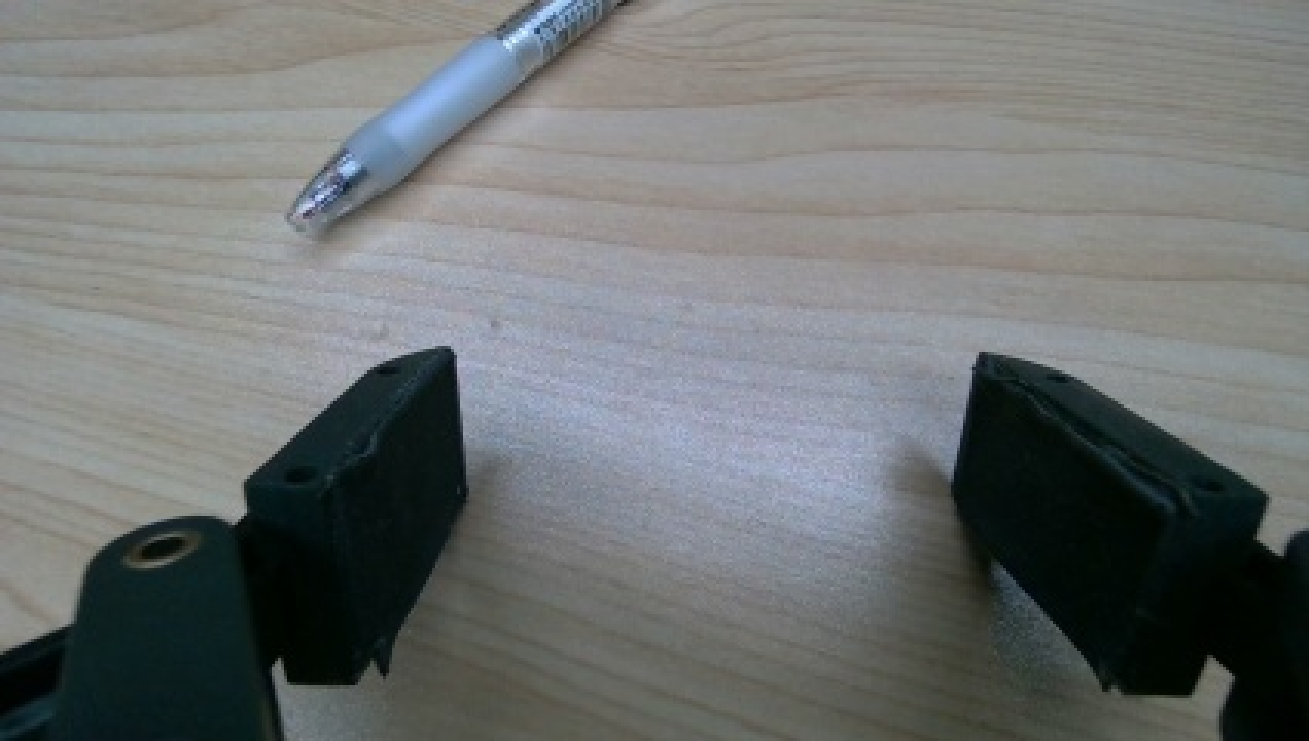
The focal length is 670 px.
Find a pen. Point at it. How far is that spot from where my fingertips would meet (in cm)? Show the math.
Where the fingertips would meet: pixel (706, 409), depth: about 11.2 cm
Pen: pixel (449, 106), depth: about 13.0 cm
Forward = object depth - fingertip depth = 13.0 - 11.2 = 1.8 cm
Right of the fingertips: about -4.8 cm
Down from the fingertips: about -5.8 cm
Distance = sqrt(forward^2 + right^2 + down^2) = sqrt(1.8^2 + (-4.8)^2 + (-5.8)^2) = 7.7 cm
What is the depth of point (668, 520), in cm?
10.1
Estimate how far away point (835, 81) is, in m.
0.145
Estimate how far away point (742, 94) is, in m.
0.143
